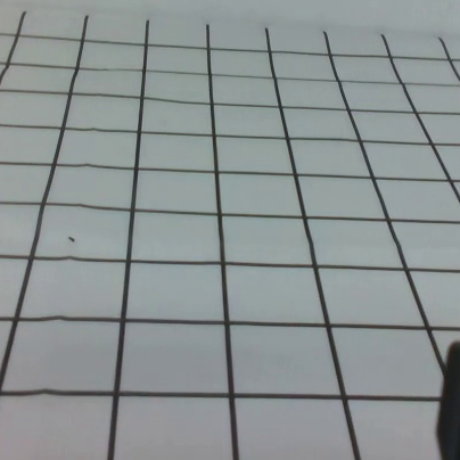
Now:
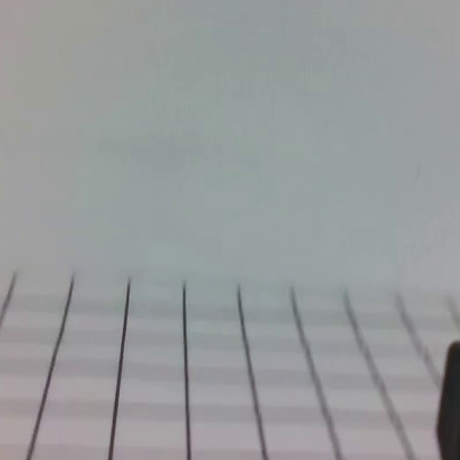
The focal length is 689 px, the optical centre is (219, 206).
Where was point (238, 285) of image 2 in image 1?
[267, 25]
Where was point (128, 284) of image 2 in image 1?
[146, 21]
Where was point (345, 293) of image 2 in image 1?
[384, 34]
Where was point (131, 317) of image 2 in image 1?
[151, 56]
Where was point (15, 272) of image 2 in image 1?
[23, 7]
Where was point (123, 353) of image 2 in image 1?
[144, 92]
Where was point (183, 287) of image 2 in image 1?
[207, 27]
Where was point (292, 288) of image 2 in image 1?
[326, 29]
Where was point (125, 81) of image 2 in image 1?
out of view
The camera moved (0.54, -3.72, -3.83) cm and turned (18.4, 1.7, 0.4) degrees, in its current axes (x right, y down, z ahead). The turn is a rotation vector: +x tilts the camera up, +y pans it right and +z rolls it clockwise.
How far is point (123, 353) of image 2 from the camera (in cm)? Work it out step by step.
Same point in image 1: (144, 92)
Lens distortion: small
With the camera's turn undone = (144, 92) rotated by (-18.4, -1.7, -0.4) degrees = (123, 316)
Disparity in y = 316 − 353 = -37 px
Pixels from centre = 316 − 206 = 110 px
Depth = (focal length × move down − pixels from centre × move ahead) ÷ disparity = (689 × (-3.72) − 110 × (-3.83)) ÷ (-37) = (-2563.08 − (-421.3)) ÷ (-37) = -2141.78 ÷ (-37) = 57.9 cm
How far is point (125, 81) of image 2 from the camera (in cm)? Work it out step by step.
Same point in image 1: out of view, so can't triangulate
Depth ≈ 59.7 cm
